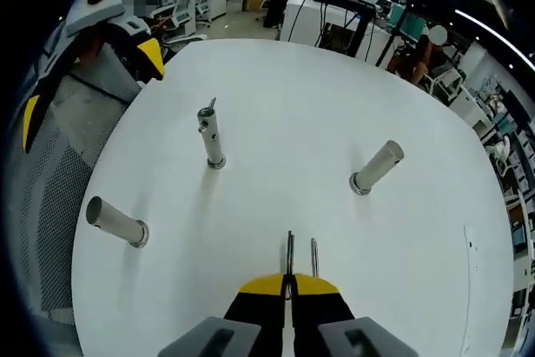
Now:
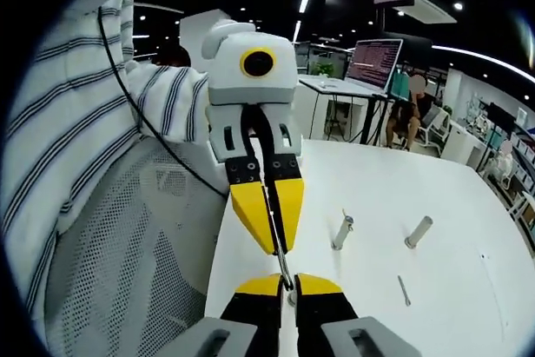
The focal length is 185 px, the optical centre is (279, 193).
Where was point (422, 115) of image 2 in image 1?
[432, 65]
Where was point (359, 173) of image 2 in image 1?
[313, 74]
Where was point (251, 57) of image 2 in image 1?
moved
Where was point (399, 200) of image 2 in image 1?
[365, 117]
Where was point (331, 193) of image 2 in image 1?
[251, 89]
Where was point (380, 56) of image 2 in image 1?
out of view
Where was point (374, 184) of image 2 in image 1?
[330, 90]
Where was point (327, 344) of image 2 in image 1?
on the gripper
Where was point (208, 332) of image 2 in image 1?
on the gripper
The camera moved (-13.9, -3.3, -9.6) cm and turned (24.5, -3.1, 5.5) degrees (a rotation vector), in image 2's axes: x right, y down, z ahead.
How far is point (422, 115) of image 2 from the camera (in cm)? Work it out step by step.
Same point in image 1: (432, 65)
Lens distortion: too large to triangulate
Depth by eye ≈ 152.1 cm
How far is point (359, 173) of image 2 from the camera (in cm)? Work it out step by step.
Same point in image 1: (313, 74)
Lens distortion: too large to triangulate
Depth by eye ≈ 42.7 cm
